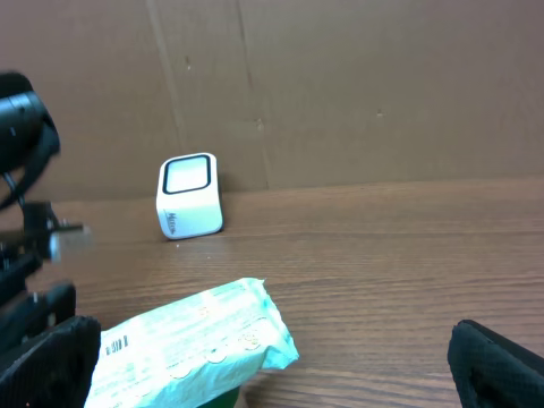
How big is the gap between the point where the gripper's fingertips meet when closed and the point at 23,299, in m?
0.230

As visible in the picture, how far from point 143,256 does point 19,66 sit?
447mm

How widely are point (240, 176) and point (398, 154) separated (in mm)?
273

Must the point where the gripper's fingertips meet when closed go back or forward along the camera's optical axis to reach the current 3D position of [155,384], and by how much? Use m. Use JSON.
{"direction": "forward", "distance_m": 0.096}

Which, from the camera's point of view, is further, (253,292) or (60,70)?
(60,70)

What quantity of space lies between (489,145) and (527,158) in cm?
6.2

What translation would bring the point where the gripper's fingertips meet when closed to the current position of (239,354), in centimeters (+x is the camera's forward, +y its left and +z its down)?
(10.8, 1.9, 4.9)

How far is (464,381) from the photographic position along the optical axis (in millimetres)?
88

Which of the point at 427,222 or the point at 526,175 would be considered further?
the point at 526,175

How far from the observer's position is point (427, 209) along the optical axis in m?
0.514

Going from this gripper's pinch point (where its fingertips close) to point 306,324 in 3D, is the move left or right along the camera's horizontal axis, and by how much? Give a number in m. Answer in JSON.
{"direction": "right", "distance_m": 0.032}

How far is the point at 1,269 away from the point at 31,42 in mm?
551

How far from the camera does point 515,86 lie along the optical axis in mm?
517

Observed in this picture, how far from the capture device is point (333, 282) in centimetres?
40.0

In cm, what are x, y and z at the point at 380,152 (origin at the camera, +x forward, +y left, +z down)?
(59.7, -17.7, -8.4)

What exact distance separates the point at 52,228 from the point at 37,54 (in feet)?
1.614

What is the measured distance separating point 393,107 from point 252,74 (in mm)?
227

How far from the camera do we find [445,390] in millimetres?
270

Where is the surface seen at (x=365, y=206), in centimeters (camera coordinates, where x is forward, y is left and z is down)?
(54.8, -14.0, 0.4)

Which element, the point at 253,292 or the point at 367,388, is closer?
the point at 253,292

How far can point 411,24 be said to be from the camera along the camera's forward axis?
1.666 ft

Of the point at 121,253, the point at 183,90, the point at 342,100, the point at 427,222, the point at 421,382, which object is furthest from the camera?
the point at 183,90

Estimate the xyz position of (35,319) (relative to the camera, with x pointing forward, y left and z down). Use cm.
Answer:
(24.0, 15.4, 7.5)

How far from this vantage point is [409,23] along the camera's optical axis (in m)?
0.508

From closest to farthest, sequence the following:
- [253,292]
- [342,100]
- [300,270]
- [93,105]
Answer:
1. [253,292]
2. [300,270]
3. [342,100]
4. [93,105]

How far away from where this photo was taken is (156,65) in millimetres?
607

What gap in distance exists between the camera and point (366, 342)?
0.320 metres
